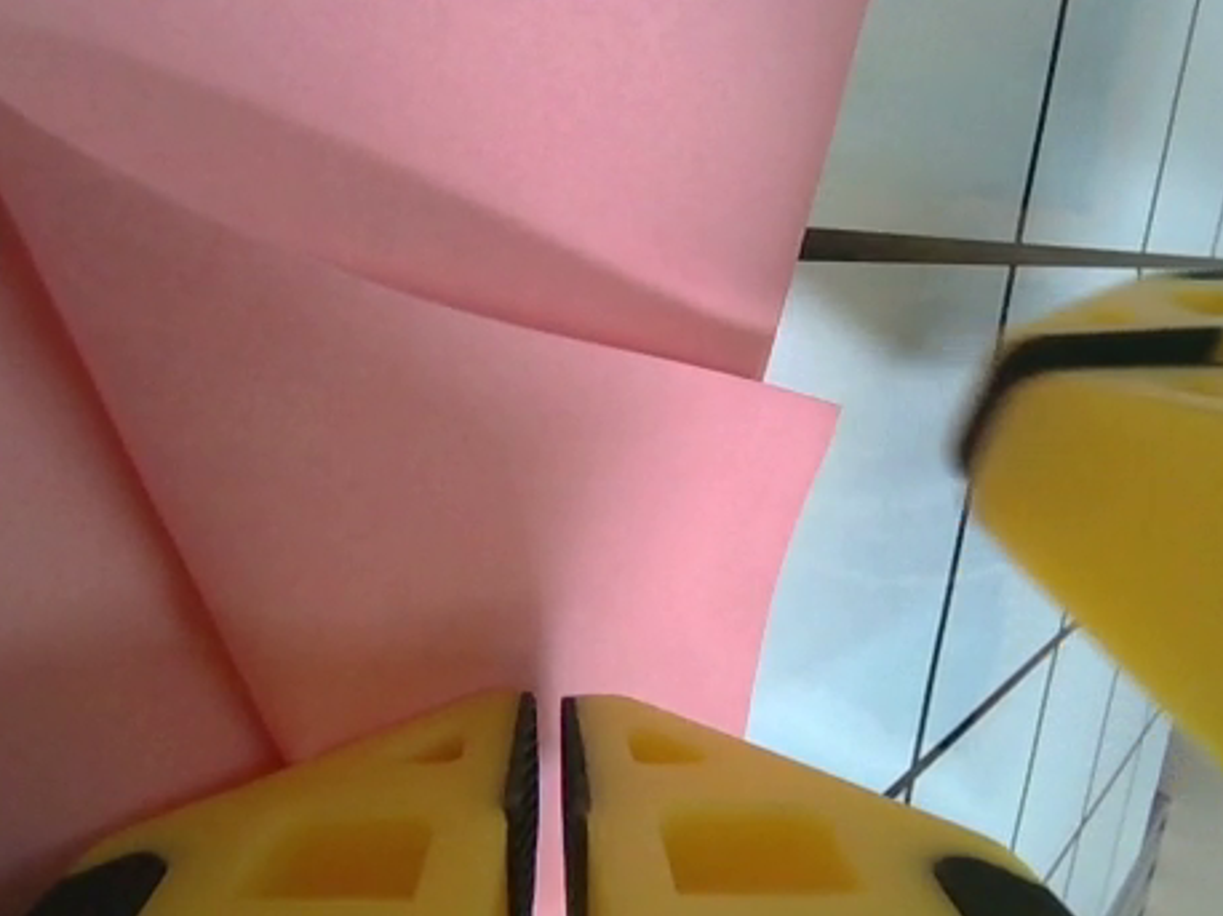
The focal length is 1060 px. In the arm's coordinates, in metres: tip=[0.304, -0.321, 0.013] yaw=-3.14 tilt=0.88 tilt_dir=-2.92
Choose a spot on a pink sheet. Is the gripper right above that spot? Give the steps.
Pink sheet: pixel (385, 57)
Where the gripper would land: (514, 723)
Offset right in the picture ~ -0.010 m
Offset up in the picture ~ 0.059 m
Picture right, in the arm's axes = (cos(yaw), sin(yaw)) = (cos(-3.14), sin(-3.14)) = (-1.000, -0.002)
Picture up, in the arm's axes = (-sin(yaw), cos(yaw)) = (0.002, -1.000)
Move = offset right * picture right + offset up * picture up = -0.010 * (-1.000, -0.002) + 0.059 * (0.002, -1.000) = (0.010, -0.059) m
New position = tip + move = (0.304, -0.321) + (0.010, -0.059) = (0.314, -0.380) m
Distance to move = sqrt(0.010**2 + (-0.059)**2) = 0.060 m
Lined up (within 0.02 m)? 0.060 >= 0.02, so no
